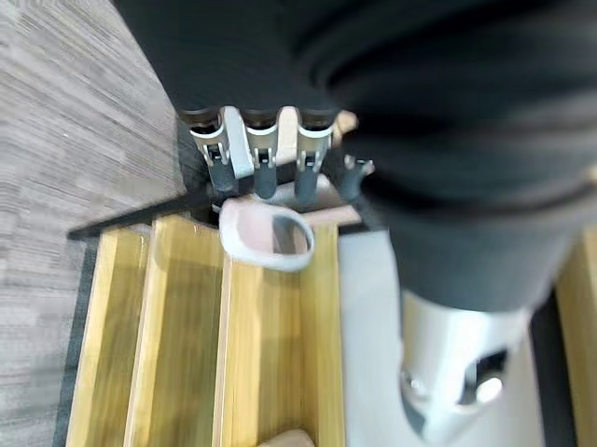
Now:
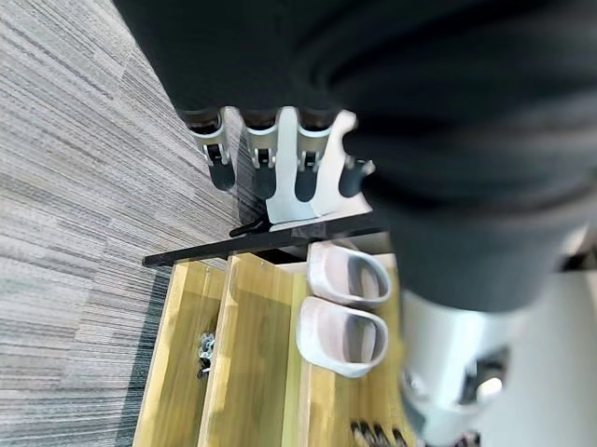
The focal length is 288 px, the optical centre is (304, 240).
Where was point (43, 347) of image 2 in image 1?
out of view
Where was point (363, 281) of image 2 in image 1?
[295, 242]
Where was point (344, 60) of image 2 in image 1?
on the gripper
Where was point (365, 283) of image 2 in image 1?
[298, 244]
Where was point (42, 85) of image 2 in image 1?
out of view
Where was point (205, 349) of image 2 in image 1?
hidden
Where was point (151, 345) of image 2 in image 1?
[83, 323]
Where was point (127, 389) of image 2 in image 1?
[64, 368]
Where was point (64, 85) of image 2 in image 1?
out of view
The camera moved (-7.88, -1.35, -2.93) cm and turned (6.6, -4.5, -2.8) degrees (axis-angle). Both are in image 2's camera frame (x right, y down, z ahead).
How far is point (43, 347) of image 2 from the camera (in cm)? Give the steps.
In image 1: out of view, so can't triangulate
Depth ≈ 52.6 cm
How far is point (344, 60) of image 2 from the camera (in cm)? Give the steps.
In image 1: it moves with the camera, so can't triangulate
Depth ≈ 5.6 cm
